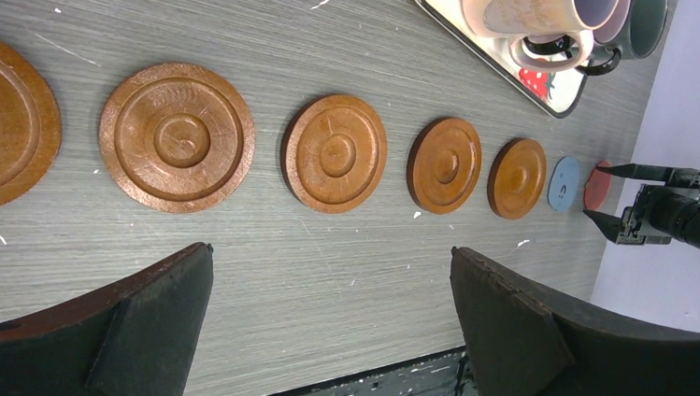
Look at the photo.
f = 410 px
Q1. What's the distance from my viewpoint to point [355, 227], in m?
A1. The depth is 0.414 metres.

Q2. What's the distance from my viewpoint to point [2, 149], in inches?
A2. Approximately 9.3 inches.

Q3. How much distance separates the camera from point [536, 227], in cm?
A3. 61.4 centimetres from the camera.

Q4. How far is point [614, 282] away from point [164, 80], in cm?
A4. Roughly 83.2 centimetres in a straight line.

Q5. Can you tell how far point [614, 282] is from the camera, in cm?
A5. Roughly 76.7 centimetres.

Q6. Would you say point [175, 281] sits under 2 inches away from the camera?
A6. no

